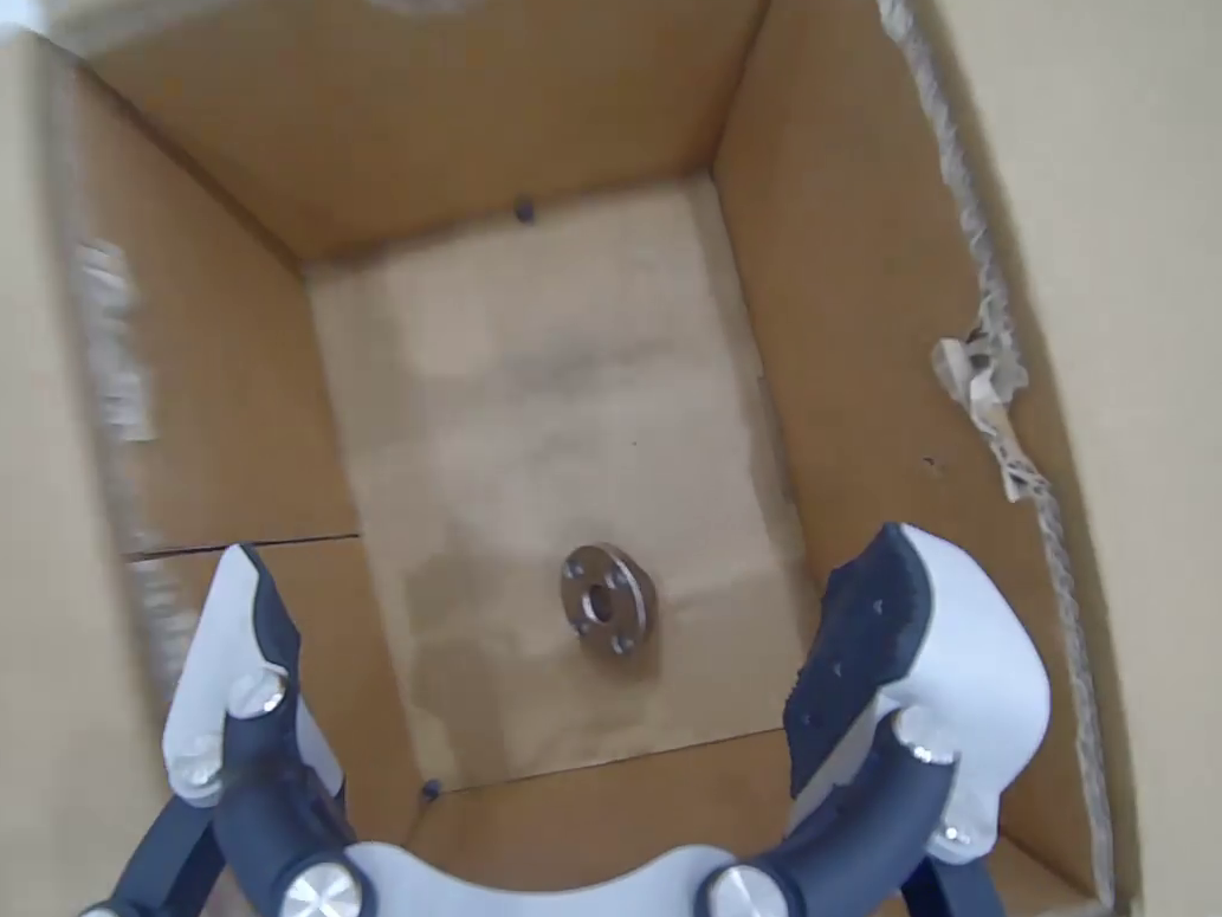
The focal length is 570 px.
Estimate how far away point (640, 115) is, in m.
0.23
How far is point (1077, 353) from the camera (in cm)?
12.4
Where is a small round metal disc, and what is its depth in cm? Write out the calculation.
Location: (609, 614)
Edge pixels: (609, 544), (609, 656)
Span in pixels = 656 - 544 = 112 px
Actual span ≈ 5.3 cm
Depth = focal length * actual span / span in pixels = 570 * 5.3 / 112 = 27.0 cm
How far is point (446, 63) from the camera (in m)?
0.18
